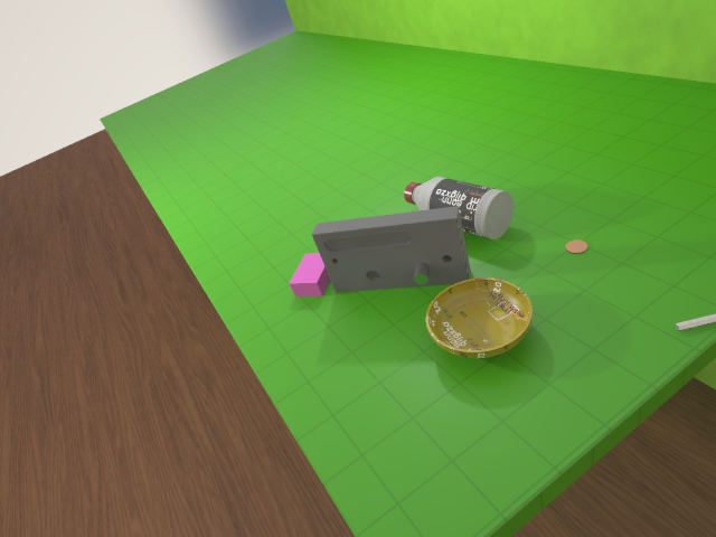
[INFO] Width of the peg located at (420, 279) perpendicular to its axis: 16 mm
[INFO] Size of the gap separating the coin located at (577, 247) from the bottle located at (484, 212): 77 mm
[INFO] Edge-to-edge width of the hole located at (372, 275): 16 mm
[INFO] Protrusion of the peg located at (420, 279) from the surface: 20 mm
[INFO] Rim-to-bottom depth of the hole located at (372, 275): 5 mm
